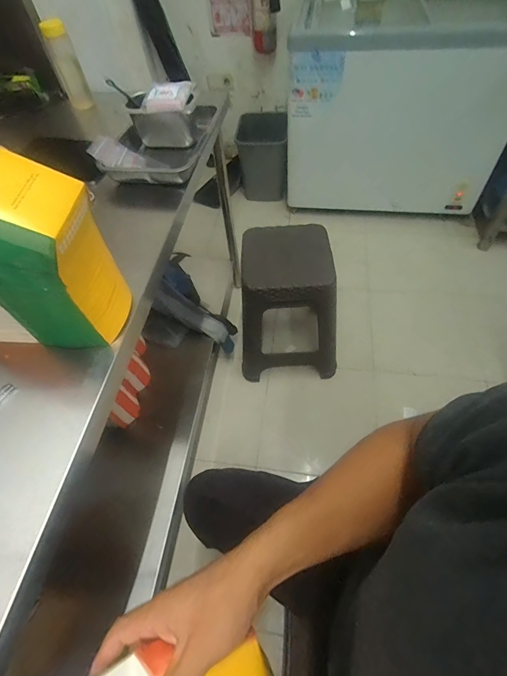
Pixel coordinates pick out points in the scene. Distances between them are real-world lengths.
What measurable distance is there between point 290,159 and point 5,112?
3.433ft

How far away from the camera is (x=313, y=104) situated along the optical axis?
4.247 feet

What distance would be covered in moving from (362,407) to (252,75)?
1606mm

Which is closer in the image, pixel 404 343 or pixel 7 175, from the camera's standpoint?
pixel 7 175

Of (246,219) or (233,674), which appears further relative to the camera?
(246,219)

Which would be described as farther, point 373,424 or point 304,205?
point 304,205

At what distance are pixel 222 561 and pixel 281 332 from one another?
3.909 ft

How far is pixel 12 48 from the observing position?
3.167 feet

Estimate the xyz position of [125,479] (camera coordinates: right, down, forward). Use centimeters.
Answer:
(-38.5, 42.2, 111.6)

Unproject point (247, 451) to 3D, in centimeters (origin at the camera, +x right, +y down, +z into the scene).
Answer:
(-2.0, 37.7, 123.1)

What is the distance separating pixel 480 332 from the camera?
1.46m

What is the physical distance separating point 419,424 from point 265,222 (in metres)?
1.60

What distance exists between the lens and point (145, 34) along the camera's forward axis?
150.7 cm

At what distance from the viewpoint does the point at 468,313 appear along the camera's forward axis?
4.741ft

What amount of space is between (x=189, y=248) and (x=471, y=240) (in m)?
1.43

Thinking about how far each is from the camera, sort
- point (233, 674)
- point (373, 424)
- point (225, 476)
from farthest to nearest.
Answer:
point (373, 424) → point (225, 476) → point (233, 674)

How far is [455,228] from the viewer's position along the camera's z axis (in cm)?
175.7

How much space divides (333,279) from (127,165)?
60.6 cm

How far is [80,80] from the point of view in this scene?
0.88 m

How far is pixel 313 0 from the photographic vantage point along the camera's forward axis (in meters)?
1.28

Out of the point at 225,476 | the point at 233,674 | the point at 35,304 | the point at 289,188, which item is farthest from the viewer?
the point at 289,188

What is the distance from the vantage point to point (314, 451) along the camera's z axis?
1.26 metres

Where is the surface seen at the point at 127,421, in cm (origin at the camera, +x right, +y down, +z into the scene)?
(-38.1, 24.9, 110.6)
